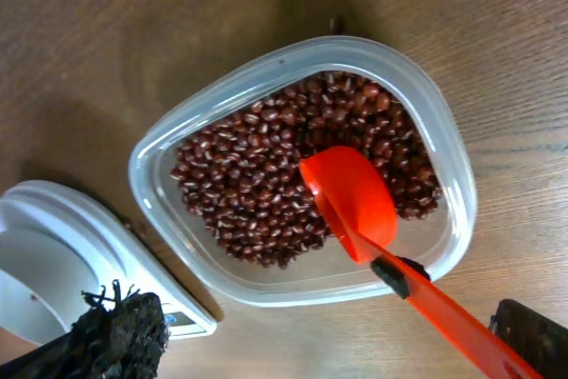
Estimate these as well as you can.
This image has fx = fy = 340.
**How much more forward travel do the fingers need to be level with the bowl at <324, 278>, in mm? Number only.**
77

**From the gripper's perspective, how far above or below its aim is the red-orange plastic scoop, in mm? Number only. Positive means down.**
-11

**left/right distance from the fingertips to the scale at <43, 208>
Use mm. Number only. Use signs: + is left.**
+242

**Is the red-orange plastic scoop still farther away than 200 mm along the line the tool tip is pointing? Write 1 for yes and 0 for no.**
0

**How far does the arm still need to advance before the fingertips are even with the scale, in mm? Number only.**
176

**Sighting down the gripper, is the bowl at <324, 278> within 29 mm of that line? Write 1 for yes and 0 for no.**
0

